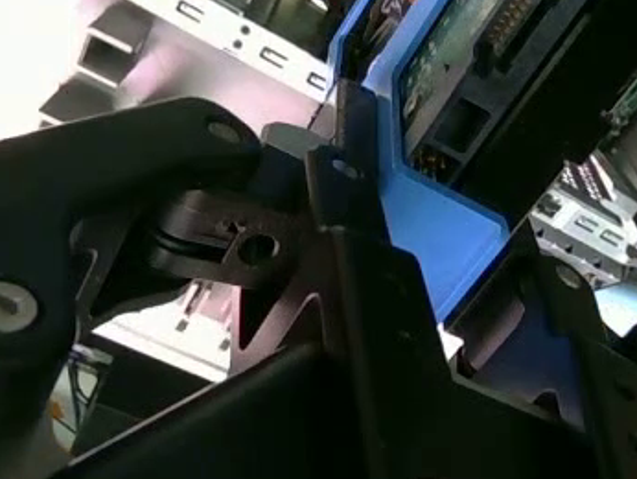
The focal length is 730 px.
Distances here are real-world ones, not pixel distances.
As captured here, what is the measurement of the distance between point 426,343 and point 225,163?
0.130 feet

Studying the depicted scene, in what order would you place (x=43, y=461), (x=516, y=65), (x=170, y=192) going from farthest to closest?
(x=516, y=65) > (x=170, y=192) > (x=43, y=461)

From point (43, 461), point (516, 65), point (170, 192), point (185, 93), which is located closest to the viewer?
point (43, 461)

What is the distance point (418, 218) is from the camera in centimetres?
12.7

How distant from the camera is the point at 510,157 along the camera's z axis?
12.9 cm

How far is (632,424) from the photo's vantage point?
8.8cm

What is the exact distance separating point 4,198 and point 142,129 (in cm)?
2.5

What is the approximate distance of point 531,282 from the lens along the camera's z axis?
123 millimetres

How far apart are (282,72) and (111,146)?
0.218 m

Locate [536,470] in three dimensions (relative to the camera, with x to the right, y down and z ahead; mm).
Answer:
(25, 26, 83)

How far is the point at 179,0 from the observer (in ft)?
0.956

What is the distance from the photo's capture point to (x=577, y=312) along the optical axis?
0.115m

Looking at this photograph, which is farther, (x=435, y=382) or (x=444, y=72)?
(x=444, y=72)

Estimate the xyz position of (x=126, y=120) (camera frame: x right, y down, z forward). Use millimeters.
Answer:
(-26, -16, 101)

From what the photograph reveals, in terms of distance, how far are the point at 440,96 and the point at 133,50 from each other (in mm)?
351

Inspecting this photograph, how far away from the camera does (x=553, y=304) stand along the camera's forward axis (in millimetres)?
115

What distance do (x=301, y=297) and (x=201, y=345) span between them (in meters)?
0.547

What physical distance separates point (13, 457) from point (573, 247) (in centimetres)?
36.1

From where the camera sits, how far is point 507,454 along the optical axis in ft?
0.273

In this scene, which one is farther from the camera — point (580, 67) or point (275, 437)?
point (580, 67)

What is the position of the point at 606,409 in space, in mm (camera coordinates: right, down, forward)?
(36, 21, 89)

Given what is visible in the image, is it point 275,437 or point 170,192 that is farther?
point 170,192

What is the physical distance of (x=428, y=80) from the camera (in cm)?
14.2
